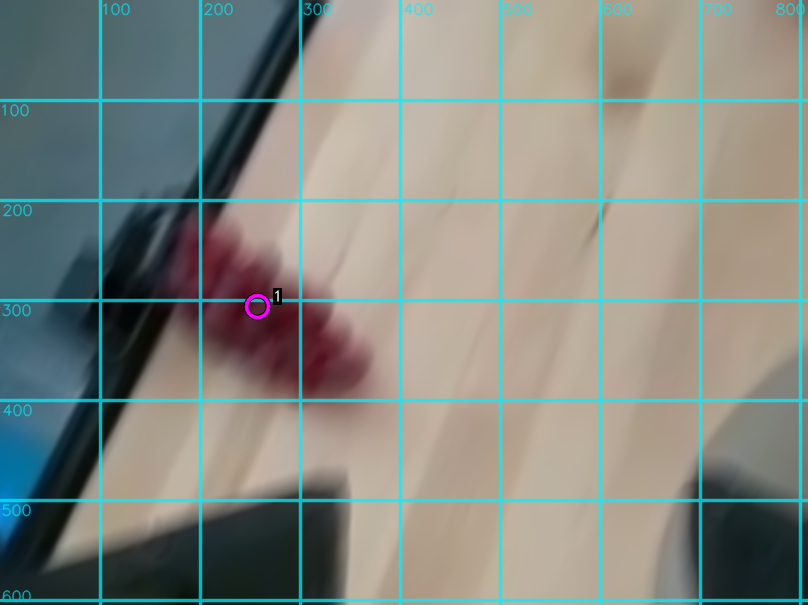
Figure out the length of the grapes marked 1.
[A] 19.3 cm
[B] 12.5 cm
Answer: [B] 12.5 cm
